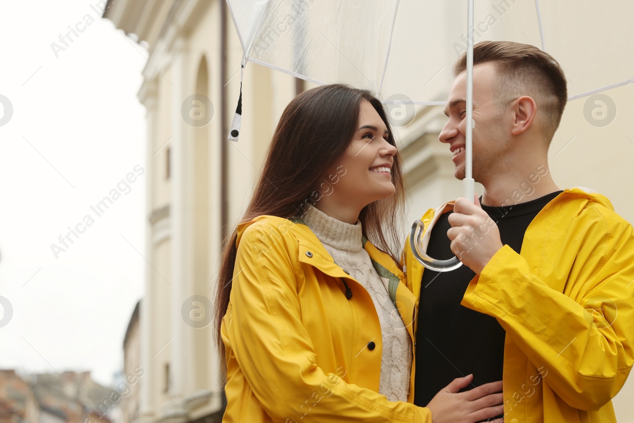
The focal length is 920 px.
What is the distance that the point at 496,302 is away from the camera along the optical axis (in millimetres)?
2740

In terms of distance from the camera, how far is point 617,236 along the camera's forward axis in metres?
2.92

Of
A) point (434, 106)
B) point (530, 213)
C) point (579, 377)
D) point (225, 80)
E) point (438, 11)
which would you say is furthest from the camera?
point (225, 80)

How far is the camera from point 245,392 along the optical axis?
114 inches

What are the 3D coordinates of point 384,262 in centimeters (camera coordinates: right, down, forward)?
(25, 19, 343)

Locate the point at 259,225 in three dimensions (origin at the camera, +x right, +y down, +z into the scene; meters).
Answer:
(-0.19, 0.05, 3.06)

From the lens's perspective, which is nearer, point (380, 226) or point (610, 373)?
point (610, 373)

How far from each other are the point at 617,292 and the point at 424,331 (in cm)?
70

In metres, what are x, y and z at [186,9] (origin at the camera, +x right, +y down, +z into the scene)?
(-2.64, -4.10, 18.53)

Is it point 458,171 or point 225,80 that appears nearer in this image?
point 458,171

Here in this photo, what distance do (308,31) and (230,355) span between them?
5.27ft

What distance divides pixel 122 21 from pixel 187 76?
13.1 ft

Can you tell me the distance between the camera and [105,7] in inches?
843

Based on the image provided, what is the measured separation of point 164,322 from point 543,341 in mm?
17271

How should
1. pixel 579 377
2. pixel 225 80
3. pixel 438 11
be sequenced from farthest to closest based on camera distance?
pixel 225 80, pixel 438 11, pixel 579 377

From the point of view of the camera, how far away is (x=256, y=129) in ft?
49.6

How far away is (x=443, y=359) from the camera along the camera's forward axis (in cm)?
312

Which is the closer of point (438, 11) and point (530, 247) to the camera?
point (530, 247)

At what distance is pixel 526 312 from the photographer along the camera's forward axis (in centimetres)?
271

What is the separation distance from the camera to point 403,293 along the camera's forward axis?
3255mm

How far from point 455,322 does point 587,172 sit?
3457mm

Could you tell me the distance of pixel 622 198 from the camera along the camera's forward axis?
596 centimetres

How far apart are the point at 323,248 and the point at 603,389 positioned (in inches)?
39.0
